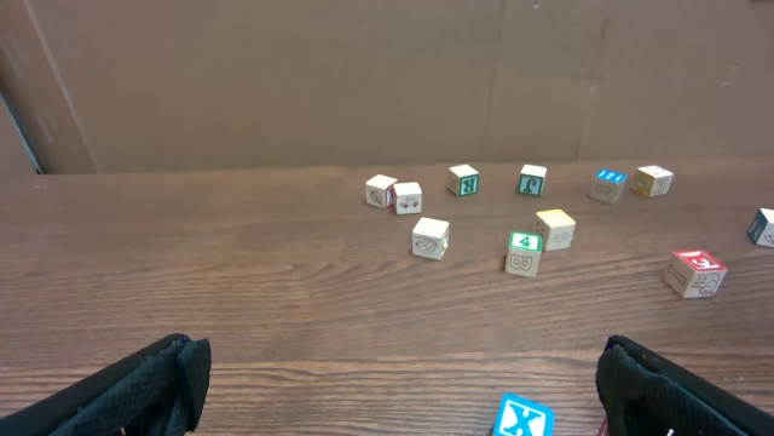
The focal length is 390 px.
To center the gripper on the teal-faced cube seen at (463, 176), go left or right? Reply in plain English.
The lateral correction needed for the teal-faced cube seen at (463, 176) is to the right.
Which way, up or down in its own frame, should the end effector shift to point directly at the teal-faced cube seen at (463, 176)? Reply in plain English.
In gripper coordinates, pointing straight at the teal-faced cube seen at (463, 176) requires the gripper to move down.
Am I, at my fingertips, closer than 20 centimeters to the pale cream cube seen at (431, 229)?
No.
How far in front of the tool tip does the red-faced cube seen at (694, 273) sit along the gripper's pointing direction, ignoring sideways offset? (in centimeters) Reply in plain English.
Ignoring sideways offset, the red-faced cube seen at (694, 273) is ahead of the fingertips along the gripper's pointing direction by 20.8 centimeters.
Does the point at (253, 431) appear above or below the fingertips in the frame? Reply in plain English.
The point at (253, 431) appears below the fingertips in the frame.
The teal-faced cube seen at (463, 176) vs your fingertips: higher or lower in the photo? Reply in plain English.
In the photo, the teal-faced cube seen at (463, 176) appears higher than the fingertips.
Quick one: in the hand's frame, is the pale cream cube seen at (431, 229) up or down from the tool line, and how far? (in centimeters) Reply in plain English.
The up/down offset of the pale cream cube seen at (431, 229) from the tool axis, in the gripper's own frame, is 11.1 centimeters down.
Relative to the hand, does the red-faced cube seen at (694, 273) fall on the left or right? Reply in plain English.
With respect to the fingers, the red-faced cube seen at (694, 273) is located on the right.
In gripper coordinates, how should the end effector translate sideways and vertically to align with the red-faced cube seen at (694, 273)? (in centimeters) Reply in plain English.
The in-plane displacement from the gripper axis to the red-faced cube seen at (694, 273) amounts to 26.2 centimeters right and 11.6 centimeters down.
